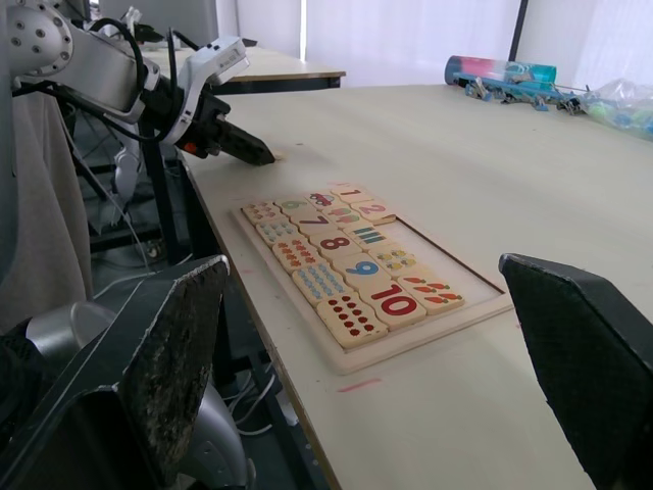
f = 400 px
- What's the camera depth reading for the spot at [465, 365]?
a. 10.2 cm
b. 20.5 cm
- b. 20.5 cm
- Depth reading at the spot at [635, 344]?
a. 6.0 cm
b. 2.7 cm
c. 29.2 cm
d. 13.3 cm
- a. 6.0 cm
- closer one? the spot at [513, 52] / the spot at [438, 348]
a. the spot at [513, 52]
b. the spot at [438, 348]
- b. the spot at [438, 348]
- How far are the spot at [645, 253] and the spot at [635, 344] from each other?
a. 31.1 cm
b. 15.9 cm
c. 61.0 cm
- a. 31.1 cm
- please estimate depth for the spot at [645, 253]
a. 11.8 cm
b. 7.4 cm
c. 30.1 cm
d. 18.8 cm
- c. 30.1 cm
- which of the spot at [450, 277] and the spot at [552, 298] does the camera see from farther away
a. the spot at [552, 298]
b. the spot at [450, 277]
- b. the spot at [450, 277]
- Estimate, in the real 3D scene, the distance from the spot at [513, 52] to the spot at [465, 365].
a. 109.9 cm
b. 230.4 cm
- a. 109.9 cm
- Kindly provide the distance between the spot at [438, 348] and the spot at [450, 277].
a. 12.5 cm
b. 6.8 cm
c. 3.8 cm
- b. 6.8 cm
